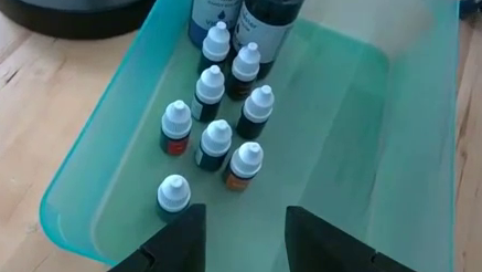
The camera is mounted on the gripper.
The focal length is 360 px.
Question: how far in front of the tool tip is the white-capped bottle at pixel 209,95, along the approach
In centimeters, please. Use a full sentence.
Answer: Depth-wise, along the approach, the white-capped bottle at pixel 209,95 lies in front of the fingers by 13cm.

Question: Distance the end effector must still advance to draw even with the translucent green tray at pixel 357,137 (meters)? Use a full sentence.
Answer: In the gripper's forward direction, the gap from the tips to the translucent green tray at pixel 357,137 measures 0.16m.

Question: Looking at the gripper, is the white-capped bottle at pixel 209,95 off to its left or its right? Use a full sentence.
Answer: The lateral correction needed for the white-capped bottle at pixel 209,95 is to the left.

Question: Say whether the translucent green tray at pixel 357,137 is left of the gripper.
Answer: no

